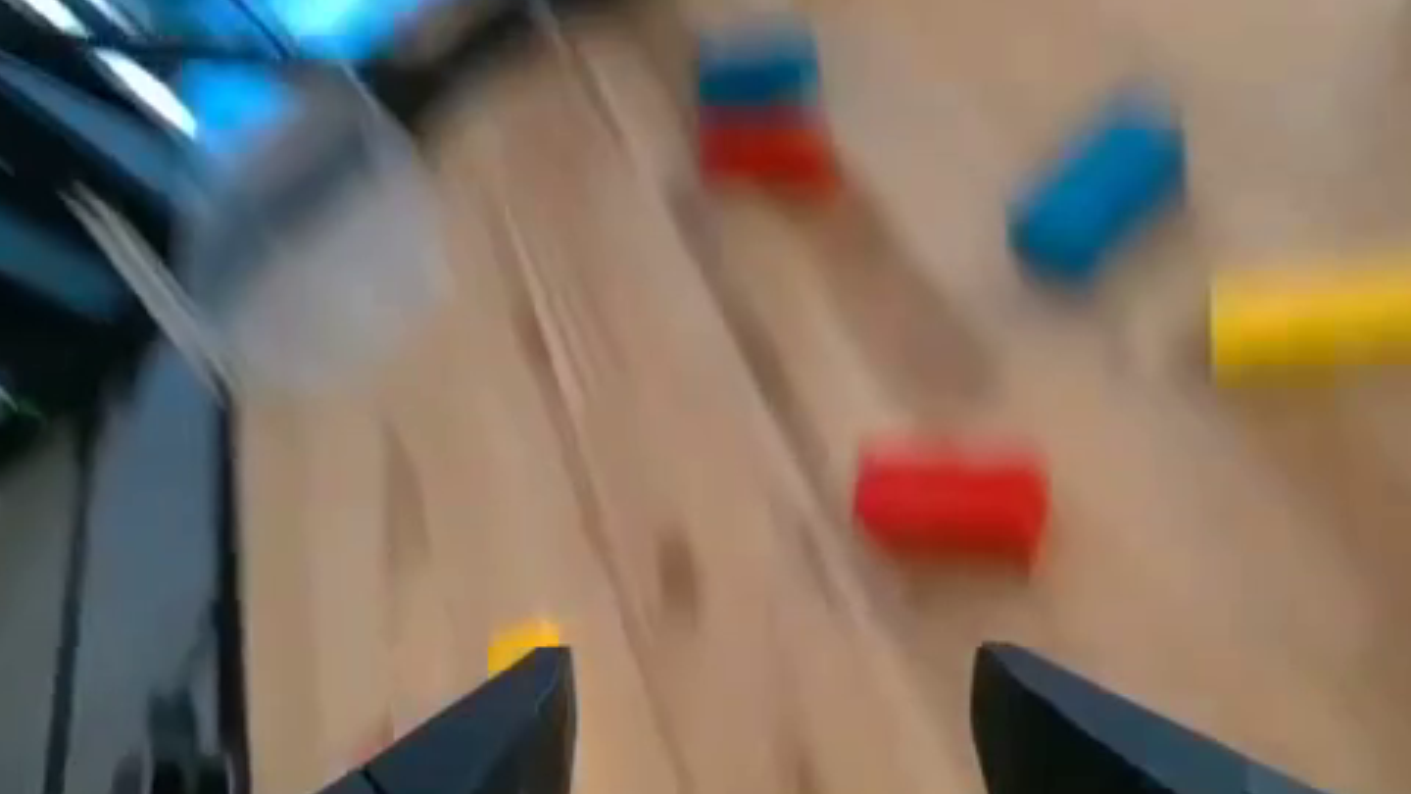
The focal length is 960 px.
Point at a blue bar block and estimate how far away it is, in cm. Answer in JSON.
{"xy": [1097, 198], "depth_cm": 33.5}
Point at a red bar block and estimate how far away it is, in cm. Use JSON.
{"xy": [948, 501], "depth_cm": 31.5}
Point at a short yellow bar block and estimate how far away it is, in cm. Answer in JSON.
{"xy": [1391, 310], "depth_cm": 28.3}
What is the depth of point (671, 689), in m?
0.369
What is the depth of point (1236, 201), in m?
0.337
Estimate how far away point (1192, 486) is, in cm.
30.5
